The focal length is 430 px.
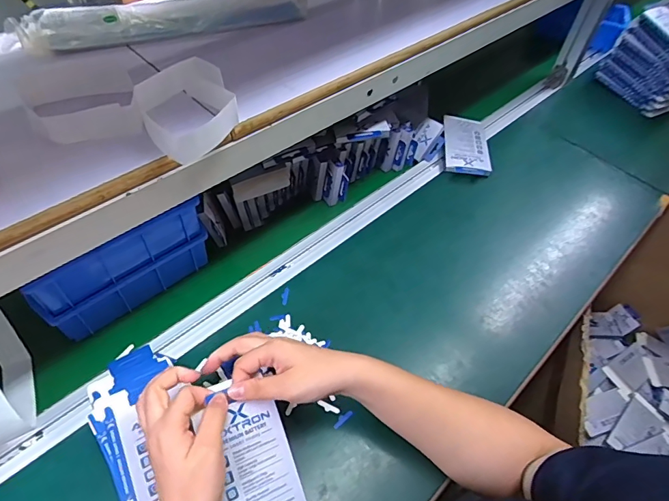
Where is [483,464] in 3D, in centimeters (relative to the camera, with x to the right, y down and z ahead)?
(13.8, 19.8, 39.7)

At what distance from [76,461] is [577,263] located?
0.67 metres

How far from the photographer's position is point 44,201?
34.7 cm

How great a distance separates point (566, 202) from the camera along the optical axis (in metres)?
0.68

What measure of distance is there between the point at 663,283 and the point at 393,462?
0.96 metres

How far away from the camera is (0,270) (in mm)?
335

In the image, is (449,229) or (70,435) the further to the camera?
(449,229)

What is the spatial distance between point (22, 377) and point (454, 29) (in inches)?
26.40

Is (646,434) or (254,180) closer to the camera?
(254,180)

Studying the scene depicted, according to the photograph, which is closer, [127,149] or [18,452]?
[127,149]

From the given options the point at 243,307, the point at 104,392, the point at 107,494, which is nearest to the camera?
the point at 107,494

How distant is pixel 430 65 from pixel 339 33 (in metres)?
0.26

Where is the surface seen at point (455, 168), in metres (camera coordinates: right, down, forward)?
(0.203, -0.137, 0.718)

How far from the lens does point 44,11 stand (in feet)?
1.55

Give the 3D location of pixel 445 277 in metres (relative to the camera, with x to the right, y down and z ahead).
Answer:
(0.159, 0.039, 0.613)

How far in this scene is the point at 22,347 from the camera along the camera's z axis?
18.95 inches

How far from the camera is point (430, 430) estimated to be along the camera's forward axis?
412mm

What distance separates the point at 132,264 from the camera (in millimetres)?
486

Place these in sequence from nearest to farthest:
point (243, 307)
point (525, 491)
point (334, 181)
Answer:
1. point (525, 491)
2. point (243, 307)
3. point (334, 181)

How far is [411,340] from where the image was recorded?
1.755 ft

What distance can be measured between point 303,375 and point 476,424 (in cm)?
16.8

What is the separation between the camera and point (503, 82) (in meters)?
1.02

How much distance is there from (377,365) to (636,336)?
1.03 m
